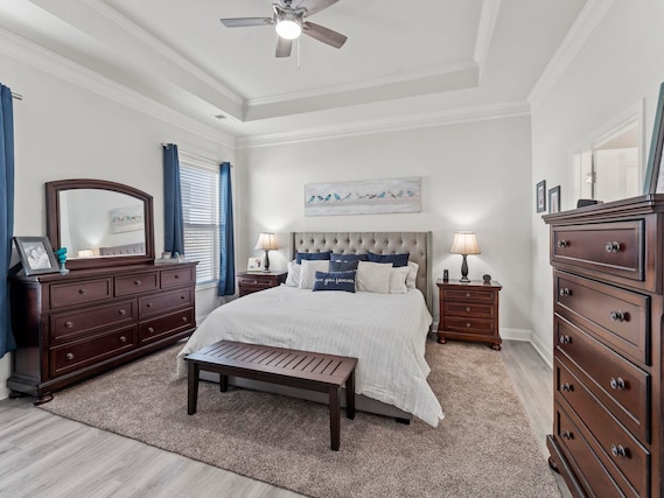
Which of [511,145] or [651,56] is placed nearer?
[651,56]

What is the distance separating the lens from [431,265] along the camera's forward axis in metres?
4.27

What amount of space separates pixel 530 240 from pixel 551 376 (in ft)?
5.45

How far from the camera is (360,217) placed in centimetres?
466

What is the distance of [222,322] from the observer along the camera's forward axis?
2785mm

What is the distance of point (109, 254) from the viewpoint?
3.48 m

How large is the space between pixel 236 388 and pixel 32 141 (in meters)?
2.79

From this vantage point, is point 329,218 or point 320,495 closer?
point 320,495

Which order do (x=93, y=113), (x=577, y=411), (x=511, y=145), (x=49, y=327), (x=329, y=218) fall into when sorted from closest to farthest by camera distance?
(x=577, y=411), (x=49, y=327), (x=93, y=113), (x=511, y=145), (x=329, y=218)

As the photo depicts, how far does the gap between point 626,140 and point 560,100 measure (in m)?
0.84

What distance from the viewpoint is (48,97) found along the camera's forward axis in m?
2.96

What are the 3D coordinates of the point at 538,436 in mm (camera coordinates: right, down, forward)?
(1343, 1219, 2084)

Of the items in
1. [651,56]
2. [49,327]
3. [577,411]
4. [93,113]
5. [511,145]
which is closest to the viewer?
[577,411]

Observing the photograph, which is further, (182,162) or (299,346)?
(182,162)

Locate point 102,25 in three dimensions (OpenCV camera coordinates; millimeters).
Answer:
(-1884, -1841, 2683)

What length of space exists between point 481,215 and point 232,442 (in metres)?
3.69

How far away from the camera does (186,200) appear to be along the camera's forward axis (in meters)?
4.61

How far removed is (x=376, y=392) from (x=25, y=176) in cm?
340

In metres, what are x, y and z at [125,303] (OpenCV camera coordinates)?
(-2.03, 0.54, 3.22)

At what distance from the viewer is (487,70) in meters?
3.16

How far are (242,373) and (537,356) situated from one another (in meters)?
3.10

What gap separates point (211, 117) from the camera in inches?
172

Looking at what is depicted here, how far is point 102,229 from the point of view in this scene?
11.2 feet
